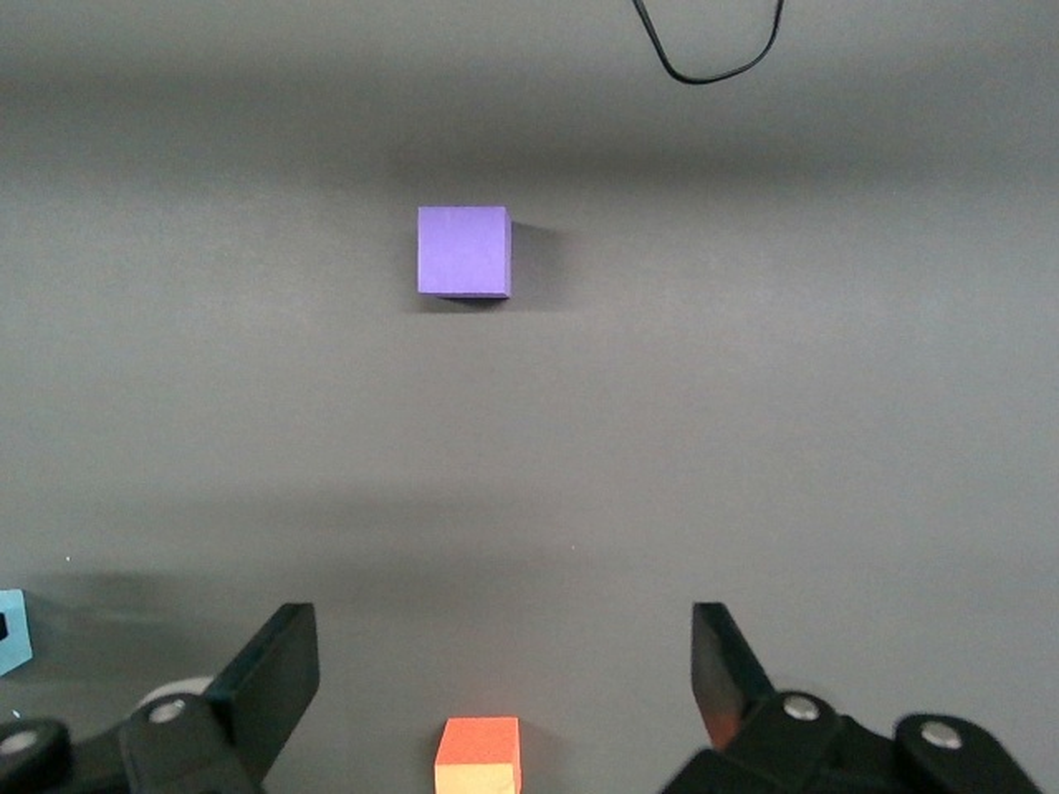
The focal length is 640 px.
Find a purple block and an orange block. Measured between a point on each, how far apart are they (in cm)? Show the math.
Purple block: pixel (465, 252), depth ≈ 43.9 cm
Orange block: pixel (480, 753), depth ≈ 49.0 cm
Difference in the image plane ≈ 37.4 cm
Depth difference = 49.0 - 43.9 = 5.1 cm
Total distance = sqrt(difference in the image plane^2 + depth difference^2) = sqrt(37.4^2 + 5.1^2) = 37.7 cm
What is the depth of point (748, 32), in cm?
47.4
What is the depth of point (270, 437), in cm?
52.1
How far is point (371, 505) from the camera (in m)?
0.523
